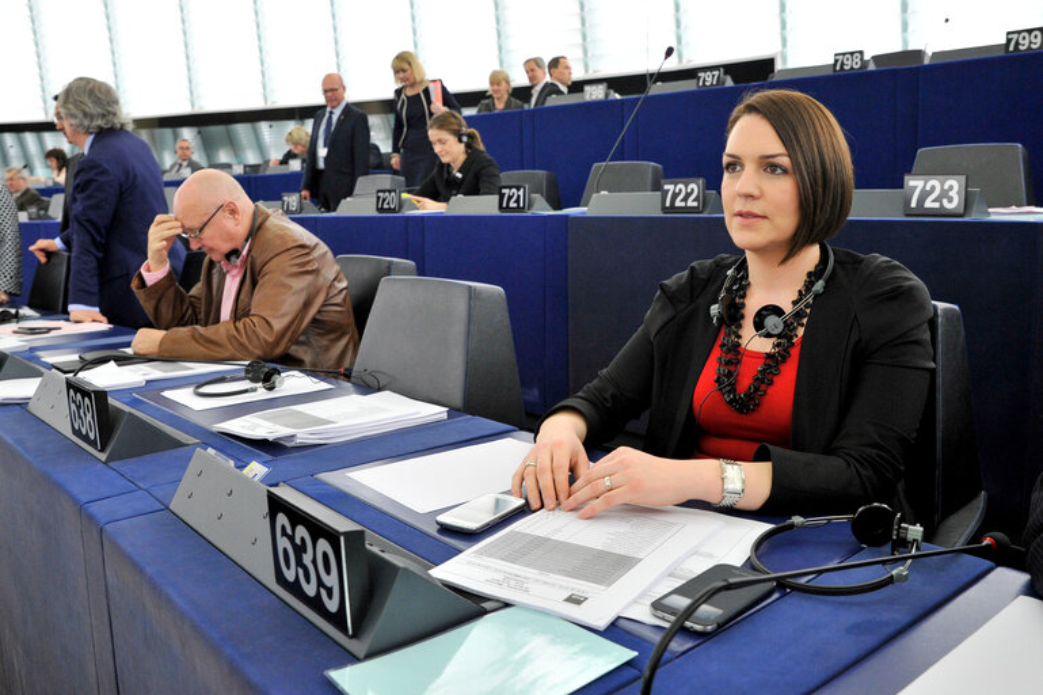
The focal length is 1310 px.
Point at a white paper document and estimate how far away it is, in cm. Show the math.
Position in the image: (581, 559)
Endpoints: (434, 576), (722, 524)
Apparent size = √((722 − 434)² + (576 − 524)²) = 293 px
Actual size ≈ 30.2 cm
Distance = focal length × actual size ÷ apparent size = 1310 × 30.2 ÷ 293 = 135.0 cm
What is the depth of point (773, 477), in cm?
149.7
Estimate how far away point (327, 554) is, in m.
1.228
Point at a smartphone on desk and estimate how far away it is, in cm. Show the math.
Position in the image: (715, 603)
Endpoints: (653, 612), (773, 584)
Apparent size = √((773 − 653)² + (612 − 584)²) = 123 px
Actual size ≈ 11.8 cm
Distance = focal length × actual size ÷ apparent size = 1310 × 11.8 ÷ 123 = 125.7 cm
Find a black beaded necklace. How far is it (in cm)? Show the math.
Position in the image: (772, 356)
Endpoints: (729, 406), (817, 265)
Apparent size = √((817 − 729)² + (406 − 265)²) = 166 px
Actual size ≈ 22.9 cm
Distance = focal length × actual size ÷ apparent size = 1310 × 22.9 ÷ 166 = 180.7 cm
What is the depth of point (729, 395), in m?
1.816
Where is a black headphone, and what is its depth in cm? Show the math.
Position in the image: (864, 534)
Endpoints: (750, 564), (922, 532)
Apparent size = √((922 − 750)² + (564 − 532)²) = 175 px
Actual size ≈ 18.2 cm
Distance = focal length × actual size ÷ apparent size = 1310 × 18.2 ÷ 175 = 136.2 cm
